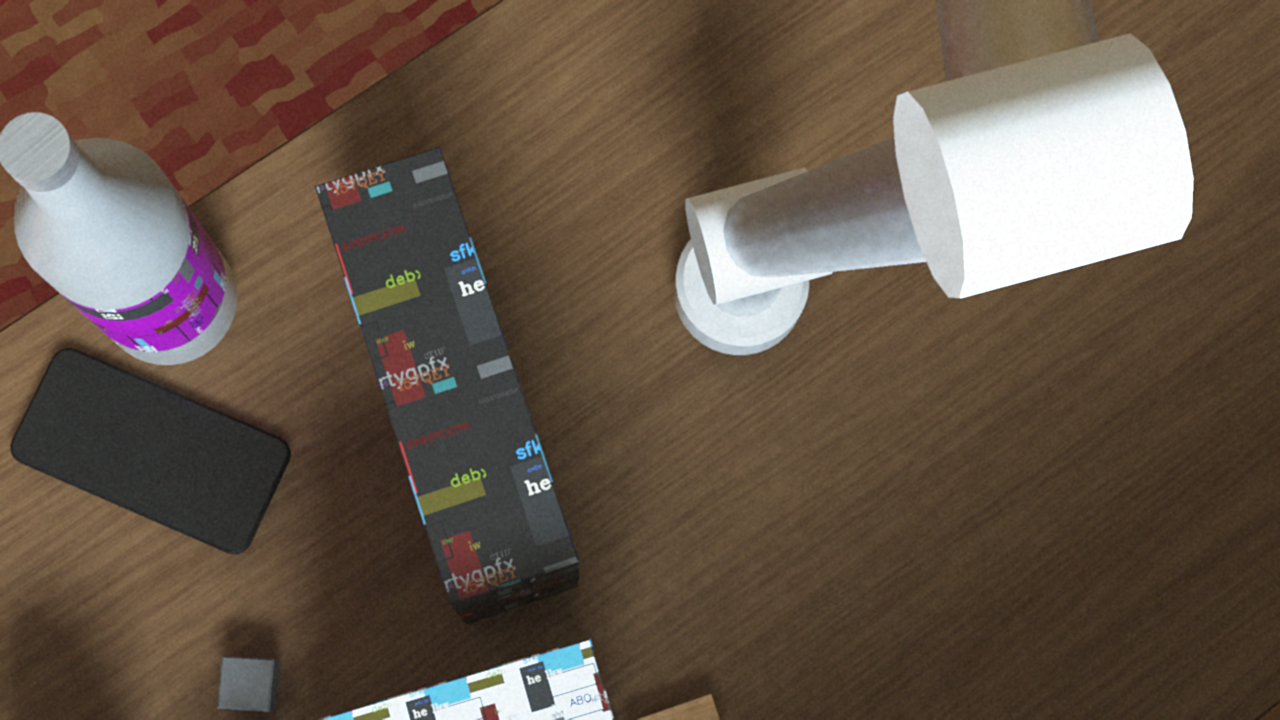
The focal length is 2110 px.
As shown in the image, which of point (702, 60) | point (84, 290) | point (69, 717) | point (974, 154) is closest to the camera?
point (974, 154)

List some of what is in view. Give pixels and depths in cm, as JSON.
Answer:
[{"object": "phone", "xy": [151, 450], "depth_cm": 115.5}, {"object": "cube", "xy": [248, 684], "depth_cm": 111.4}]

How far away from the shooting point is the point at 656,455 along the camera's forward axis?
1171mm

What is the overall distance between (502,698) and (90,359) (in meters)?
0.36

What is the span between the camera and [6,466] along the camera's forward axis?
3.802ft

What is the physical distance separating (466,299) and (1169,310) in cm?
42.2

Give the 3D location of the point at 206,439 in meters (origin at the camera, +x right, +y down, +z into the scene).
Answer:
(-0.238, 0.044, 1.157)

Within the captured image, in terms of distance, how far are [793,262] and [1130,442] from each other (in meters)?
0.38

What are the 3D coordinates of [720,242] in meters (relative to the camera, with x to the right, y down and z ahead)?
(0.039, -0.057, 1.030)

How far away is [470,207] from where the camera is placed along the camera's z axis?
1.19 m

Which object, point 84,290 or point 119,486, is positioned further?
point 119,486

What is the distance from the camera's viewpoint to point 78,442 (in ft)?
3.79

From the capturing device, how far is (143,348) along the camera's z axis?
3.687 ft

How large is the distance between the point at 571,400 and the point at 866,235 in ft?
1.63

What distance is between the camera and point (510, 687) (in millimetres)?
939

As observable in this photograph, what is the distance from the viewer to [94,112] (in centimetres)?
190.1

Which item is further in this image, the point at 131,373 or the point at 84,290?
the point at 131,373

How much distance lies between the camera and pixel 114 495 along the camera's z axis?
114.9 centimetres
